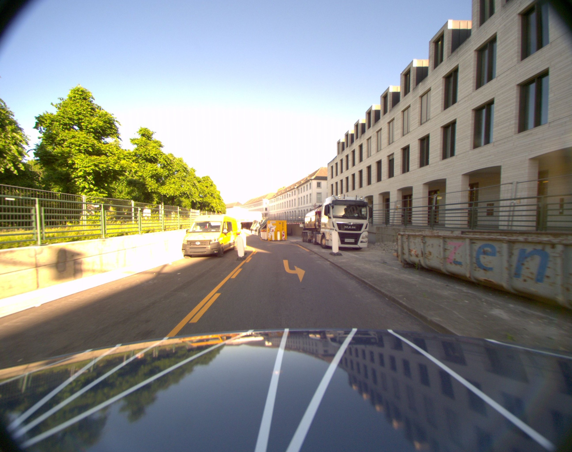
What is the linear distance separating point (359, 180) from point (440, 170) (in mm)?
14495

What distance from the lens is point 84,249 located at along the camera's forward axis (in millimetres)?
6207

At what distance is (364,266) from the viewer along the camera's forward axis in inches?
297

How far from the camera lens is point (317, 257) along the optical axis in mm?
10837

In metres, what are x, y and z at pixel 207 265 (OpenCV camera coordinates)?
(-3.74, 1.75, 9.47)

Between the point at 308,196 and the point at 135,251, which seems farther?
the point at 308,196

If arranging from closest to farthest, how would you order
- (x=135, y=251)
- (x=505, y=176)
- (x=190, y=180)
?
1. (x=135, y=251)
2. (x=505, y=176)
3. (x=190, y=180)

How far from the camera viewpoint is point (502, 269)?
3.85 metres

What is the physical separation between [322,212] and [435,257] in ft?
29.6

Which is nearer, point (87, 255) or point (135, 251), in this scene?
point (87, 255)

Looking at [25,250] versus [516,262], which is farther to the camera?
[25,250]

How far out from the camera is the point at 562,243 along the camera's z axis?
4.65 m

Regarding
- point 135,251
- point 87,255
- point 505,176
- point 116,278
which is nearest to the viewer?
point 87,255

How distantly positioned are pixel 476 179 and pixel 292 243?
52.7ft

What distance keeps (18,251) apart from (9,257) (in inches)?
48.2

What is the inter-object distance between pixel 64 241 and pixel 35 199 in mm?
29637

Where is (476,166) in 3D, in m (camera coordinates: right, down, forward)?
(12.08, -3.90, 12.80)

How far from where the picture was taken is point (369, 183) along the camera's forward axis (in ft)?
90.1

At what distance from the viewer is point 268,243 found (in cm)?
2216

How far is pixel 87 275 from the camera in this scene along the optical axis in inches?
248

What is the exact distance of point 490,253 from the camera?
4081mm

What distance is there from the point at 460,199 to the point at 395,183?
7965 millimetres

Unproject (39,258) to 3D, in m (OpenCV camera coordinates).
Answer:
(-6.19, 0.77, 5.03)
